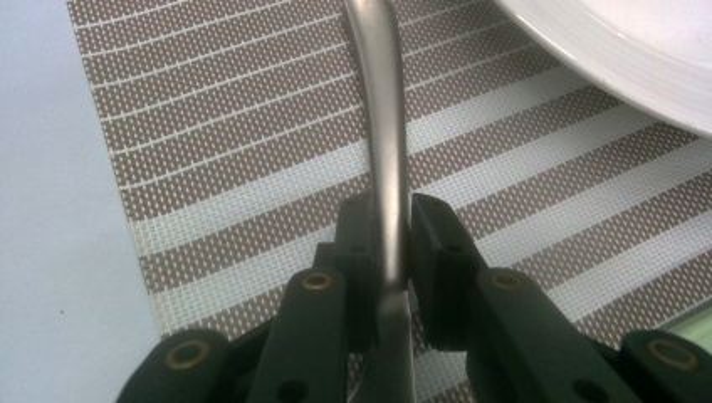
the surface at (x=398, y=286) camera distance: 3.5 in
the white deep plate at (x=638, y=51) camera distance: 4.0 in
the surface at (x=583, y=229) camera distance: 4.6 in
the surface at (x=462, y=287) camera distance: 2.9 in
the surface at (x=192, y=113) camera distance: 4.7 in
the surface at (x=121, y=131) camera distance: 4.5 in
